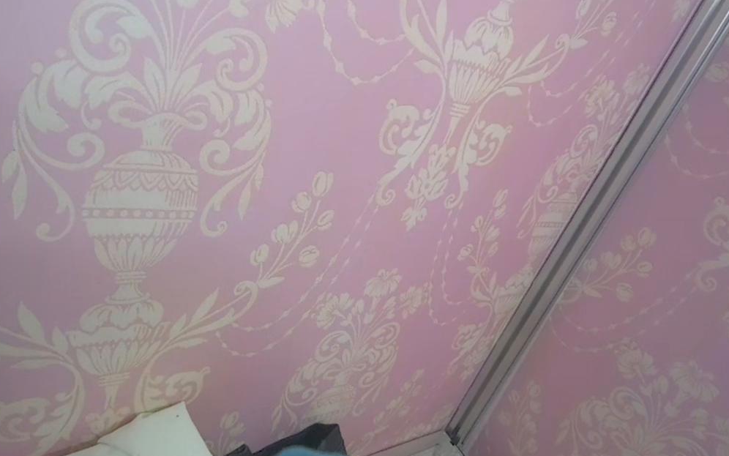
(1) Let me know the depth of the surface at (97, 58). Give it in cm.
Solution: Roughly 28.2 cm
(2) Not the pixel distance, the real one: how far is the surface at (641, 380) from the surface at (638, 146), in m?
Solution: Roughly 0.290 m
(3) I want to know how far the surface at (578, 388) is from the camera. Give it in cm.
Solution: Roughly 75.7 cm
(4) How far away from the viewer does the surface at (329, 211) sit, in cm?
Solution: Roughly 45.8 cm
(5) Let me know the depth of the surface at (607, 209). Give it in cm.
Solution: Roughly 71.6 cm
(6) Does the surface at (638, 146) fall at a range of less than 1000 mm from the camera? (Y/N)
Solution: Y
